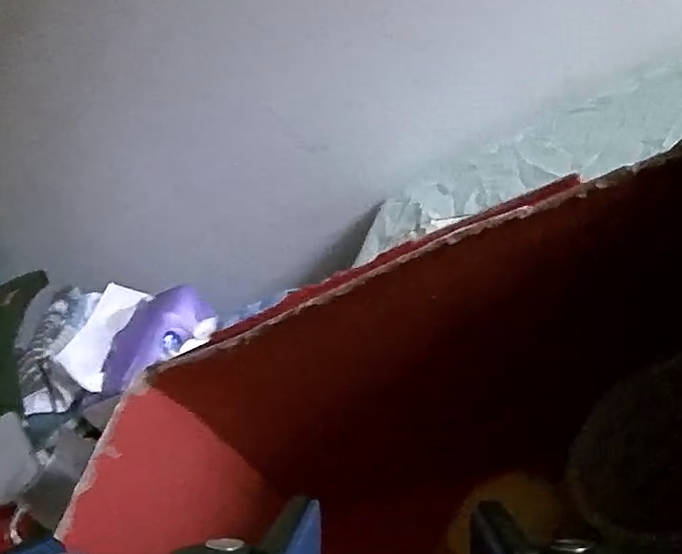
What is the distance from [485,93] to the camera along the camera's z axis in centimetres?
59.6

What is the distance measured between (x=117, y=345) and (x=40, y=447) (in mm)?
128

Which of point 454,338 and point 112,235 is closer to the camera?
point 454,338

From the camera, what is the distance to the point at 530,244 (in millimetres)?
238

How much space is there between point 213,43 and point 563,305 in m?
0.49

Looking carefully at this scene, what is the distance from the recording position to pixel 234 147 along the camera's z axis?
2.331 feet

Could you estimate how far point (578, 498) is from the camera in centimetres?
21.0

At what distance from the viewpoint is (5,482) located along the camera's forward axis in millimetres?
603

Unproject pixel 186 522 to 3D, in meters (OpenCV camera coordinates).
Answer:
(-0.079, 0.121, 0.336)

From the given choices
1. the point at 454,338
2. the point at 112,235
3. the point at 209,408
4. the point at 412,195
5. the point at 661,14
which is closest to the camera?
the point at 454,338

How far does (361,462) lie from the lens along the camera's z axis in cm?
35.0

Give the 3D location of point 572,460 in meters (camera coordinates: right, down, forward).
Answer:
(0.077, 0.061, 0.223)

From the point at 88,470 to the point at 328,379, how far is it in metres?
0.12

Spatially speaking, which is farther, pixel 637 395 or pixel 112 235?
pixel 112 235

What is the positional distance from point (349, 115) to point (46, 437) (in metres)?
0.42

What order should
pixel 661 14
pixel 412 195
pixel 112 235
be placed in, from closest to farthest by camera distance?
pixel 661 14
pixel 412 195
pixel 112 235

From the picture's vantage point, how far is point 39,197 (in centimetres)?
83.7

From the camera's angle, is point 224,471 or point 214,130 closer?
point 224,471

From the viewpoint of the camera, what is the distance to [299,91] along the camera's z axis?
2.127ft

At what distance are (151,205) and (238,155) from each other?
14.2 centimetres

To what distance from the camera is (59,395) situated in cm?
68.2

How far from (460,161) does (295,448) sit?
358mm

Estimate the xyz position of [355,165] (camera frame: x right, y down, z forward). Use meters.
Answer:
(0.013, -0.108, 0.682)
